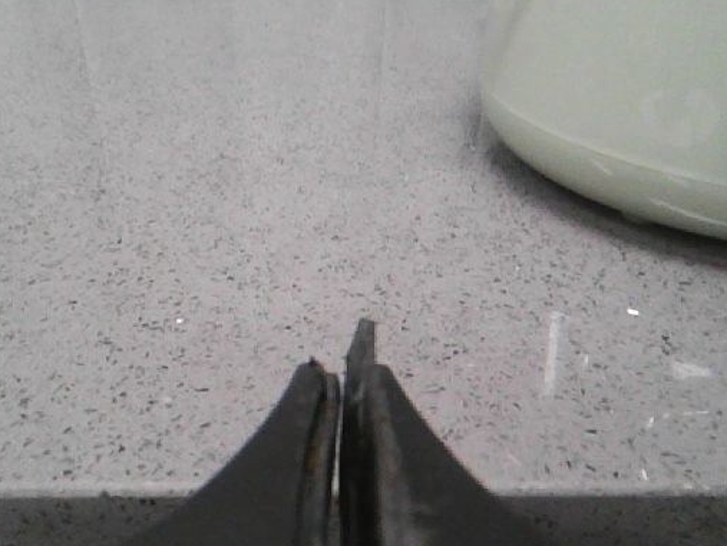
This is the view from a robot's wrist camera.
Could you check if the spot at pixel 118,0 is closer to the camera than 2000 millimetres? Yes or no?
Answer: yes
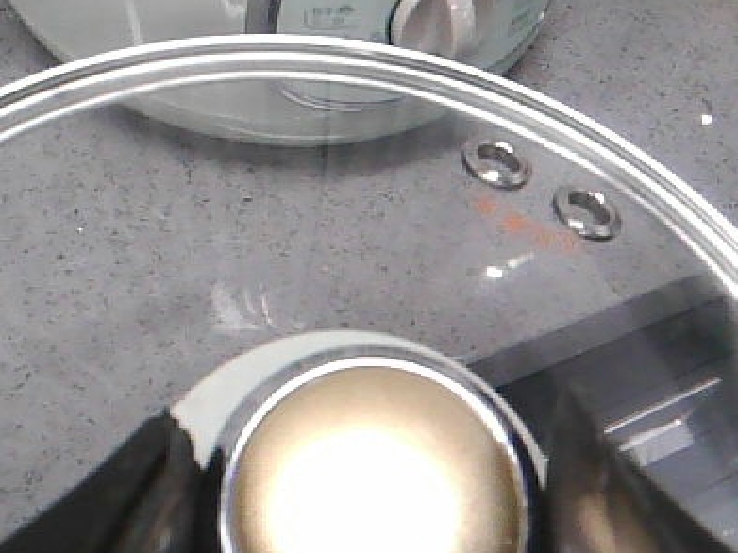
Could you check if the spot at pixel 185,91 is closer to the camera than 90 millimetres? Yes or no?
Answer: no
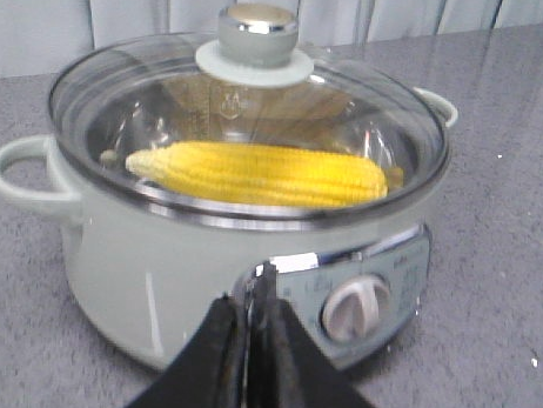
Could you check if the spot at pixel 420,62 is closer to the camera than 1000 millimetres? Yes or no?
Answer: yes
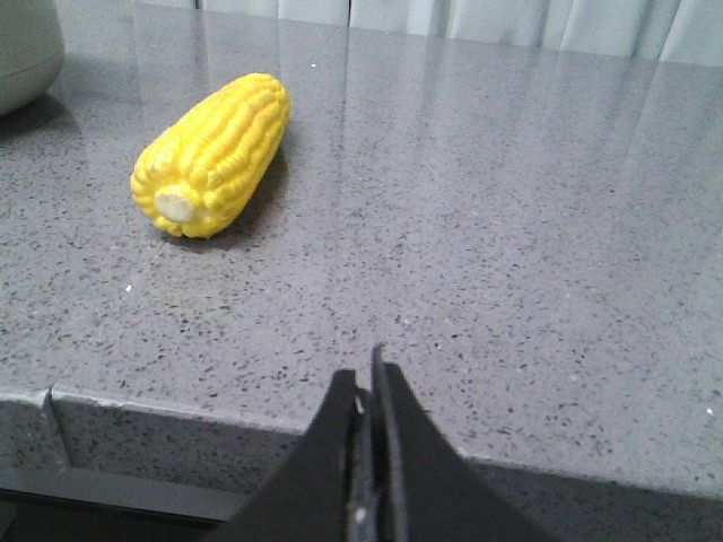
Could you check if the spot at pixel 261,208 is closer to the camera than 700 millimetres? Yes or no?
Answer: yes
